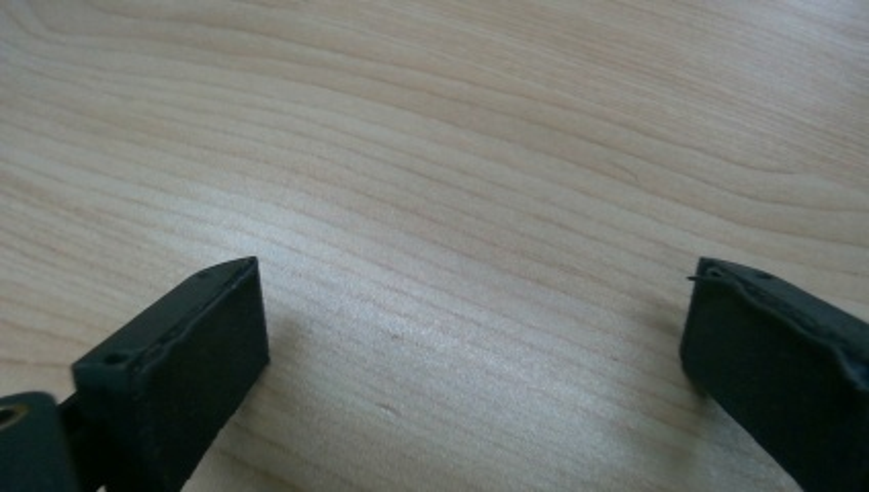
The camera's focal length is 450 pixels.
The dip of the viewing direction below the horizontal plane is 64 degrees.
